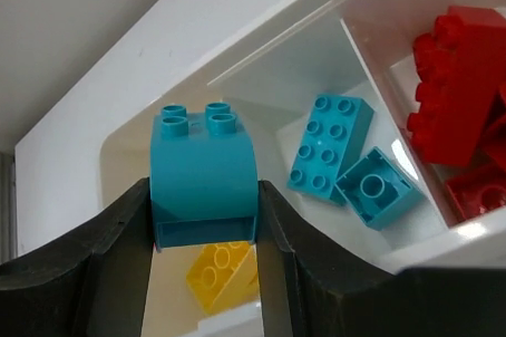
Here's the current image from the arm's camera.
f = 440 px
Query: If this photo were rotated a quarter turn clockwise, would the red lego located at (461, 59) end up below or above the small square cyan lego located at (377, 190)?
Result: below
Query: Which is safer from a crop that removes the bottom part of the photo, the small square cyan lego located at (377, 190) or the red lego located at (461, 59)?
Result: the red lego
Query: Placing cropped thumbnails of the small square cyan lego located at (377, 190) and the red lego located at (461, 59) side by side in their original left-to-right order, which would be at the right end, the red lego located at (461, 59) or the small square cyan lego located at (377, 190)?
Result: the red lego
